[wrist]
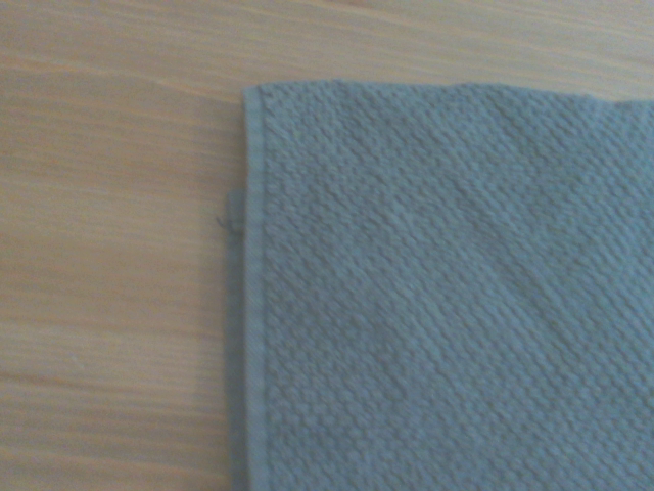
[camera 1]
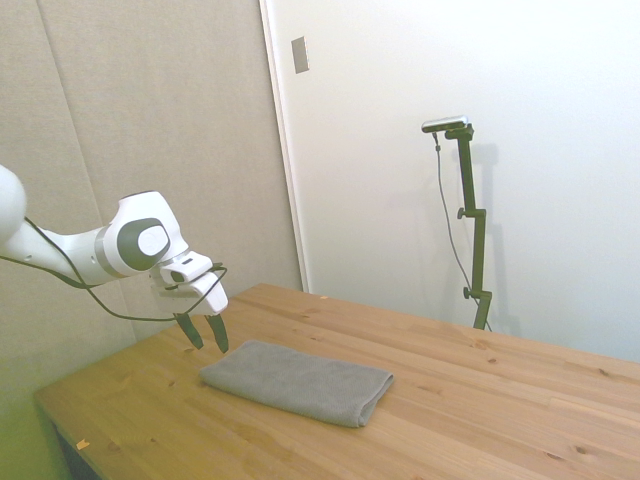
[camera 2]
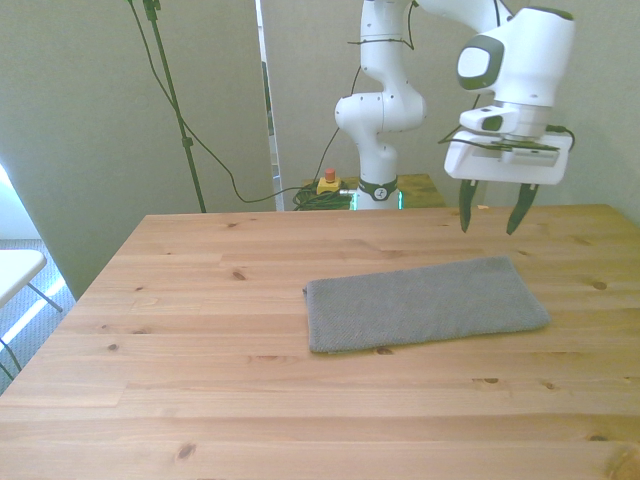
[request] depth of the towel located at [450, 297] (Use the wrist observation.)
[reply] 0.23m
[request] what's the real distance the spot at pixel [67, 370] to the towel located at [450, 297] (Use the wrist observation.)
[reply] 0.14m
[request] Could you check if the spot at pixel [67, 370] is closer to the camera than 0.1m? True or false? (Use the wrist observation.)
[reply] False
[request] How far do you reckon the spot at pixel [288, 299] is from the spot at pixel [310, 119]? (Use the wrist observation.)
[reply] 0.07m
